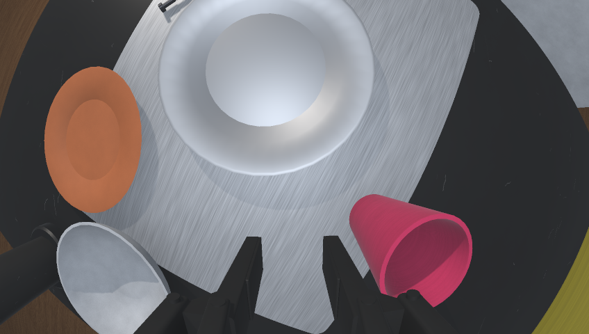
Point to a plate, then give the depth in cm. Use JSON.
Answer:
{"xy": [266, 81], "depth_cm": 22.1}

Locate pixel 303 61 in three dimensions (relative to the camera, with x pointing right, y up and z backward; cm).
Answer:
(0.8, 9.6, -22.1)

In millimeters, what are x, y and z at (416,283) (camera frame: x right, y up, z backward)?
(89, -85, -160)

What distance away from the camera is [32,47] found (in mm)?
200

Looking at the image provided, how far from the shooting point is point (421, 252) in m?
0.182

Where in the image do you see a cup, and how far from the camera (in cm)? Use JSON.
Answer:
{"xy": [418, 254], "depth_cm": 18.3}

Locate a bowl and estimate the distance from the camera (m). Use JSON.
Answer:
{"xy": [109, 277], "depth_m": 0.231}

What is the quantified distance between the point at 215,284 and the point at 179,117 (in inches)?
6.71

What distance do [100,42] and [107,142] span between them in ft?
0.396

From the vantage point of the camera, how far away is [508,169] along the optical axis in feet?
0.811

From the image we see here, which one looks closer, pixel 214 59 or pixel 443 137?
pixel 214 59

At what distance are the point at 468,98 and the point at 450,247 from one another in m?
0.180

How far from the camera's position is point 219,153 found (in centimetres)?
21.2

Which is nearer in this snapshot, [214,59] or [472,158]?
[214,59]

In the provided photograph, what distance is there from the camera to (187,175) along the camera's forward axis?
0.752 feet

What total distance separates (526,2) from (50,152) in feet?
2.890

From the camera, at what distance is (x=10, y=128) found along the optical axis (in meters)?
0.208

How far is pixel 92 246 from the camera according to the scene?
0.218m

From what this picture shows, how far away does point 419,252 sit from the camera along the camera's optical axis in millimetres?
184
